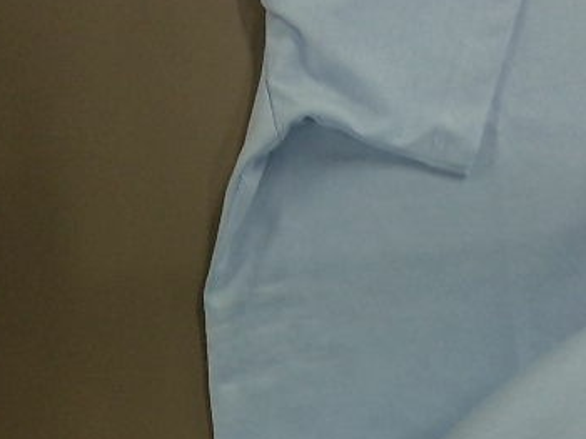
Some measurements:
1. How far does point <341, 176> lie from the point of view of this shot (cm)? Tell me briefly.
34 cm, roughly.
2. For this image, is point <134, 431> less than 69 cm away from the camera? Write 1 for yes and 0 for no.
1
3. Under 50 cm from the camera, point <299, 87>? Write 1 for yes and 0 for no.
1
4. Please tell me the depth of point <216, 349> as seen from the camera. (Unit: cm) Tell me briefly.
The depth is 33 cm.
5. What's the depth to point <503, 129> (cm)? Tell me briefly.
It's about 35 cm away.
6. please estimate depth for point <179, 57>
(Unit: cm) Tell me briefly.
About 35 cm.
7. Tell me the distance from the viewpoint to point <581, 157>. (Unit: cm) Tell me briefly.
Estimated at 34 cm.
